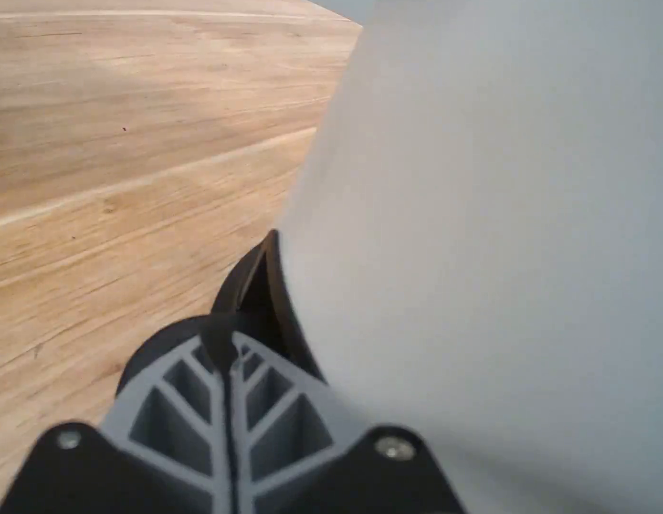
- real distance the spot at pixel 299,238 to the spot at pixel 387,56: 4.4 centimetres
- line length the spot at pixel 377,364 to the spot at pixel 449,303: 1.9 centimetres
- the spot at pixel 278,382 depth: 9.2 centimetres
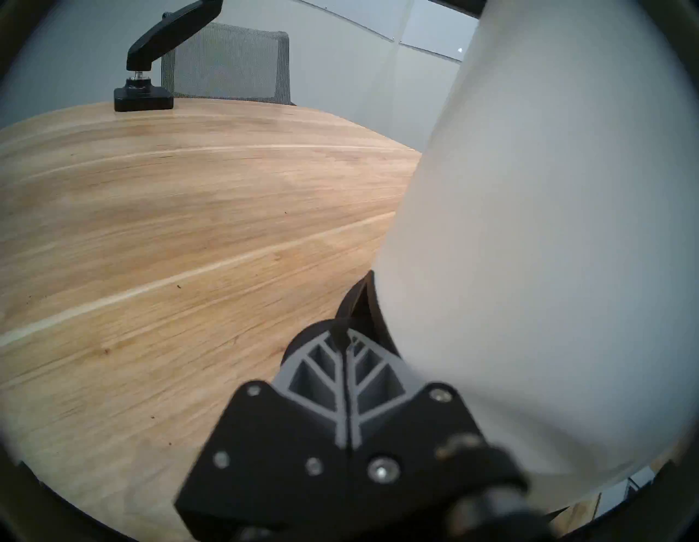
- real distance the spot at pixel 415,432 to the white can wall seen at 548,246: 5.0 centimetres
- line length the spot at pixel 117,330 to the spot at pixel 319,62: 215.2 centimetres
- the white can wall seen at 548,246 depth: 5.0 centimetres
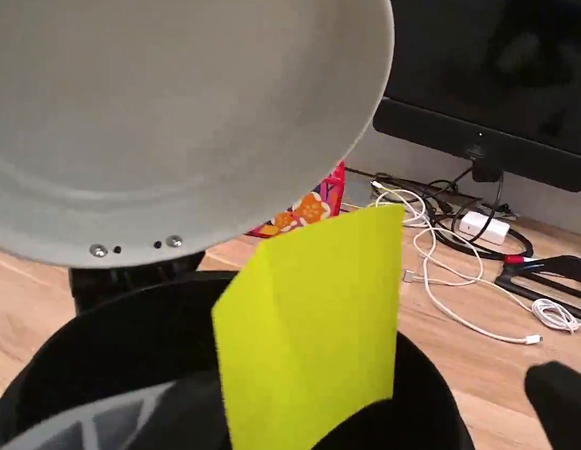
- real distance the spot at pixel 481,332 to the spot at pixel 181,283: 56.8 centimetres
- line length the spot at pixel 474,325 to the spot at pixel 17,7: 67.4 centimetres
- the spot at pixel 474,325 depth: 70.5 centimetres
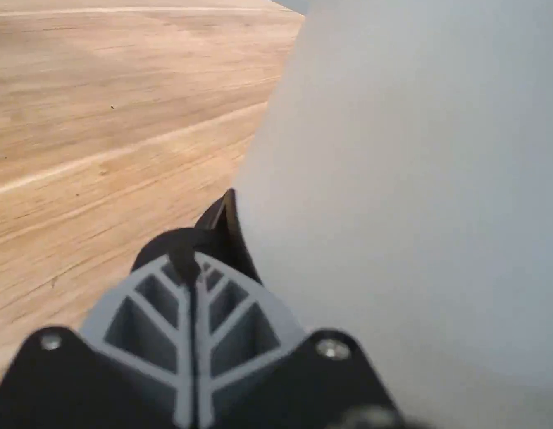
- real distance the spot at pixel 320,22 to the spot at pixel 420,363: 8.5 centimetres
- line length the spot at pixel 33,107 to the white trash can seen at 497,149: 22.6 centimetres
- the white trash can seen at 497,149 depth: 6.8 centimetres
